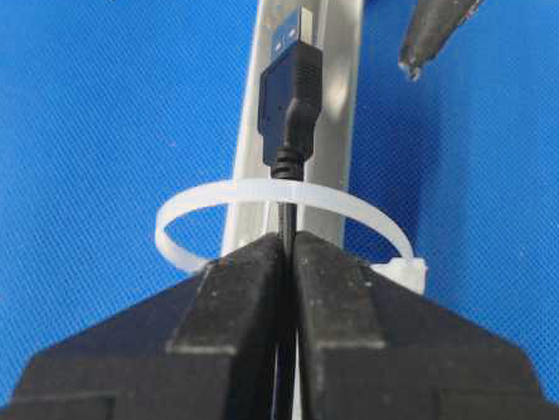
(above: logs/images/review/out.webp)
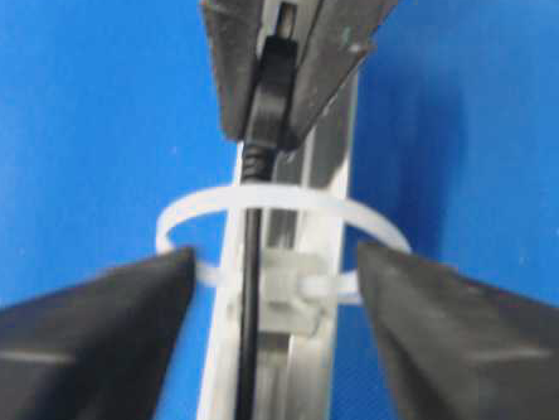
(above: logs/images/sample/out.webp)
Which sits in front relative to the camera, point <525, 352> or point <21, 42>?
point <525, 352>
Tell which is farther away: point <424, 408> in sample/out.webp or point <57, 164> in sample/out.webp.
point <57, 164> in sample/out.webp
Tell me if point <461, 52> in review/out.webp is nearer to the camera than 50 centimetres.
yes
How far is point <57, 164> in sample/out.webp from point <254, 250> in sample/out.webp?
approx. 9.5 centimetres
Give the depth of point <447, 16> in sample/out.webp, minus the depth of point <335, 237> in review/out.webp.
7.4 centimetres
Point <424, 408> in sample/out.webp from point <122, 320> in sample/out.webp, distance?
approx. 4.7 centimetres
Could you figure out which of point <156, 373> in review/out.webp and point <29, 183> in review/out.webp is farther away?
point <29, 183> in review/out.webp
